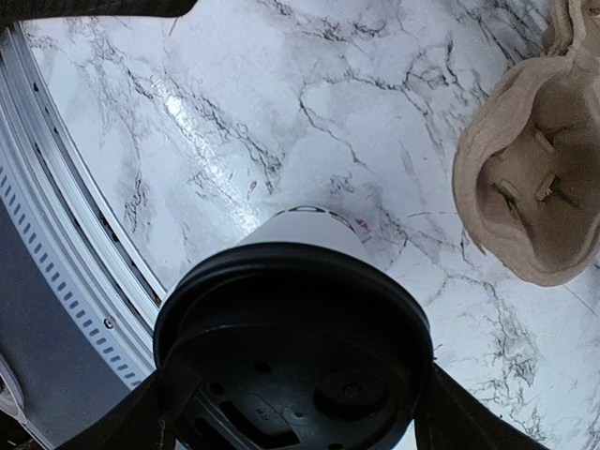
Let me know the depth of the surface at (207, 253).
About 21.1cm.
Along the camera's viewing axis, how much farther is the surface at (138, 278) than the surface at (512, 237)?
About 9.9cm.
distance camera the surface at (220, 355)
About 6.7cm.
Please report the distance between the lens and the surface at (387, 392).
About 6.6cm.
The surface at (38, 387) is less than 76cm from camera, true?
Yes.
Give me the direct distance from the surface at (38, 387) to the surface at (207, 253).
About 37.5cm.
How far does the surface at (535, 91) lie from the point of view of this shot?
About 10.9cm.
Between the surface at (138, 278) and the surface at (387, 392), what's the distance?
About 21.5cm.
